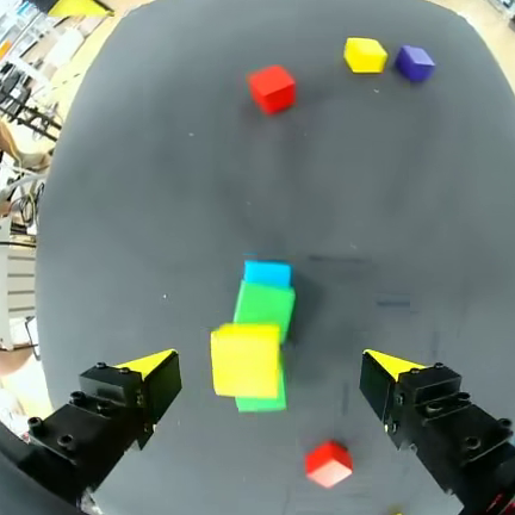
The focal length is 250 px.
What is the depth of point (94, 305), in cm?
20.5
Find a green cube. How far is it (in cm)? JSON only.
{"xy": [262, 304], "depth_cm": 13.7}
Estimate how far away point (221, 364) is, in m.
0.107
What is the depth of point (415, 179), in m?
0.191
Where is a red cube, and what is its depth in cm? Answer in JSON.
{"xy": [273, 86], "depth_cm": 17.1}
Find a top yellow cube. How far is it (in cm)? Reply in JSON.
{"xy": [365, 60], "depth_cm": 17.8}
